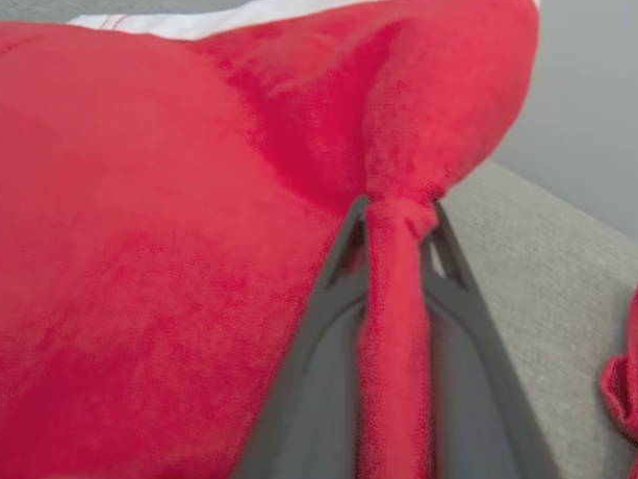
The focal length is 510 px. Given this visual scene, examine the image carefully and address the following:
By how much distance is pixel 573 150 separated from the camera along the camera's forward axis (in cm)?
48.9

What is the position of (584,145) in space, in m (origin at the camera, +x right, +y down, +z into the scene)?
(0.268, -0.094, 0.478)

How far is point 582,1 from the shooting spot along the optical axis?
0.387m

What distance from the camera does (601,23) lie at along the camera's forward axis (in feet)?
1.285

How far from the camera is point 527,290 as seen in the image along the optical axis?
0.688ft

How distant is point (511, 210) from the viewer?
246 mm

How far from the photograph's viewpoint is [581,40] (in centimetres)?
41.0

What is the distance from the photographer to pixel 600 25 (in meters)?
0.394

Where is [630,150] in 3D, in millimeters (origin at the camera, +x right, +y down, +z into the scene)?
(306, -86, 459)

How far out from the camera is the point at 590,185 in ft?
1.664

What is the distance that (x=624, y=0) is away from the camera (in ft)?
1.215
